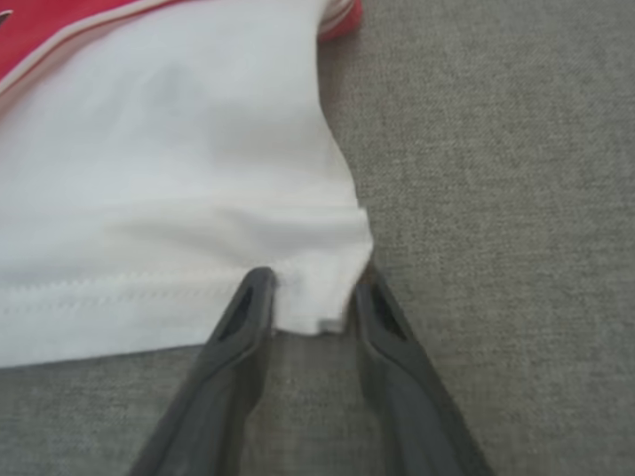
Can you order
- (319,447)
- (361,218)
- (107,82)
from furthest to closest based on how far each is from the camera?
(107,82) > (361,218) > (319,447)

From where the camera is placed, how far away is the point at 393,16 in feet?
0.449

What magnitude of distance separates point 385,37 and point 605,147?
0.068m

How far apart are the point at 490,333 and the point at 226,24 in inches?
4.17

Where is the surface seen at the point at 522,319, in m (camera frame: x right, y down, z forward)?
(0.042, 0.016, 0.086)

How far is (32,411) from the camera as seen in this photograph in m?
0.098

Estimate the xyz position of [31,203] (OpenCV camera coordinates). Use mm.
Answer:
(-80, -10, 124)

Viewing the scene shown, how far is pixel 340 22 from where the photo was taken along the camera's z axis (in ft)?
0.422

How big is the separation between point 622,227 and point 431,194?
41mm

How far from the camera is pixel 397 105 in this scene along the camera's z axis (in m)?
0.118

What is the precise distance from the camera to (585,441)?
0.074m

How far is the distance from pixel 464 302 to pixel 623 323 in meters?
0.031

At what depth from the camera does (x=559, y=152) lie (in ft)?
0.336

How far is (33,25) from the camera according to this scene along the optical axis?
157mm

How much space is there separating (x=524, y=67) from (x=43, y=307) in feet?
0.466

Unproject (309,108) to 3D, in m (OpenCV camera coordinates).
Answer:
(-0.002, -0.033, 0.115)

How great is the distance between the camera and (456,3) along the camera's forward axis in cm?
13.5

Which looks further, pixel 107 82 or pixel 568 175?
pixel 107 82

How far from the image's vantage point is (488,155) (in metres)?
0.105

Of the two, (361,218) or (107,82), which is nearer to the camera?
(361,218)

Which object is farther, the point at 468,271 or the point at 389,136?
the point at 389,136

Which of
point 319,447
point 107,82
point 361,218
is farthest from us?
point 107,82
